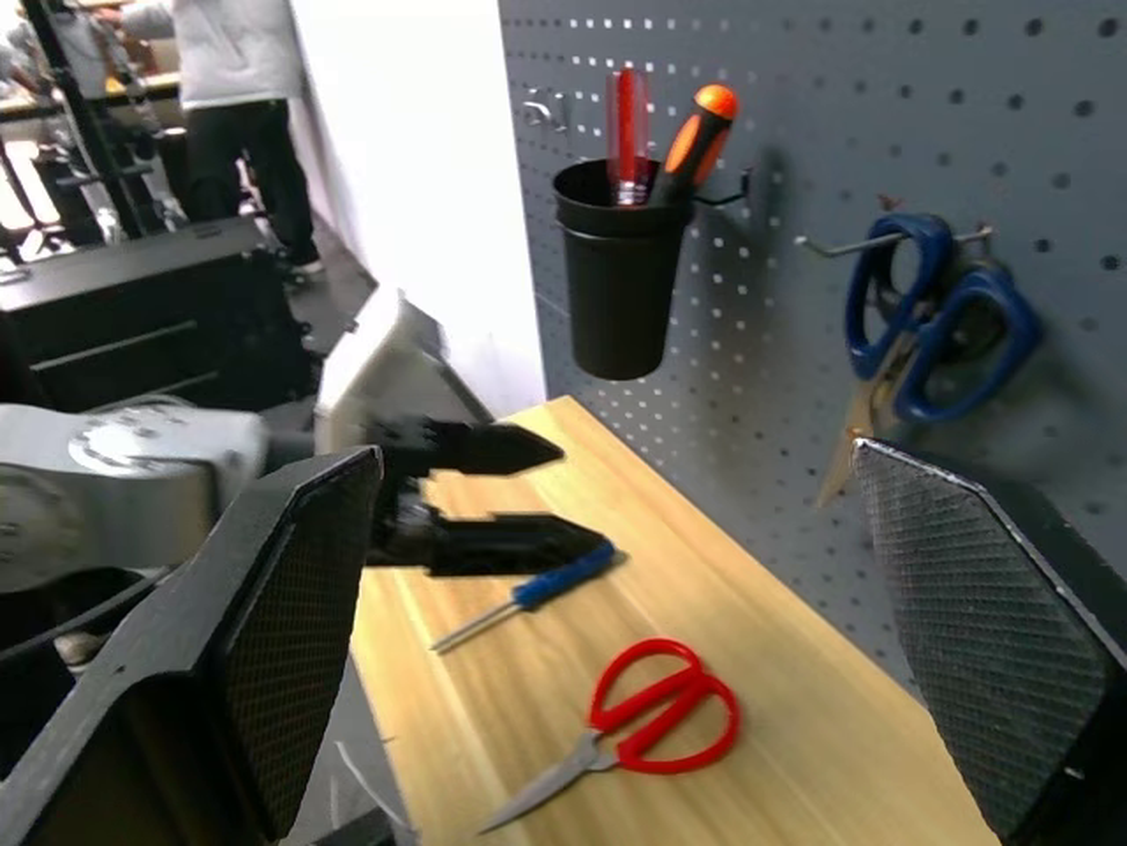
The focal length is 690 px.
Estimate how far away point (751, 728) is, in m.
0.408
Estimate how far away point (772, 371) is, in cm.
45.0
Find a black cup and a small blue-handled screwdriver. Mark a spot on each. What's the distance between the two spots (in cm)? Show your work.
Black cup: at (620, 247), depth: about 38.8 cm
Small blue-handled screwdriver: at (530, 594), depth: about 52.1 cm
Offset across the image: about 23.4 cm
Depth offset = 52.1 - 38.8 = 13.3 cm
Distance = sqrt(offset across the image^2 + depth offset^2) = sqrt(23.4^2 + 13.3^2) = 26.9 cm
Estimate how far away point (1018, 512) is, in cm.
7.1
